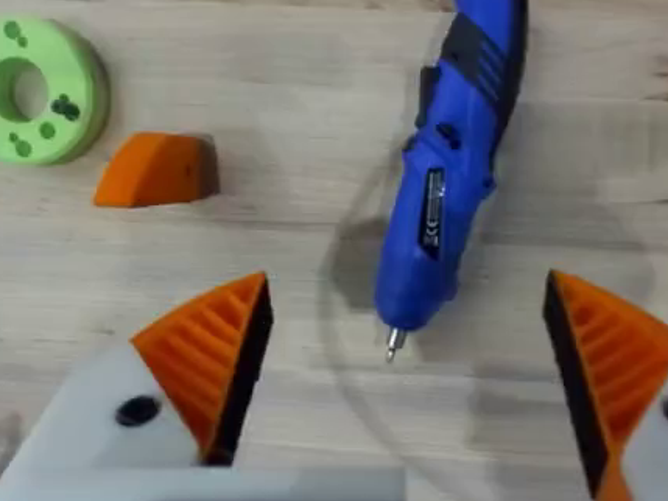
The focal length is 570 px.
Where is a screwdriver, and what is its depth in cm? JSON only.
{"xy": [446, 173], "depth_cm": 31.0}
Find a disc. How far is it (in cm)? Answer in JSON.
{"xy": [30, 89], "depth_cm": 35.7}
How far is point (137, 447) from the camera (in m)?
0.109
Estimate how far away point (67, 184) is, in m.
0.365
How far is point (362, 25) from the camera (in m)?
0.341
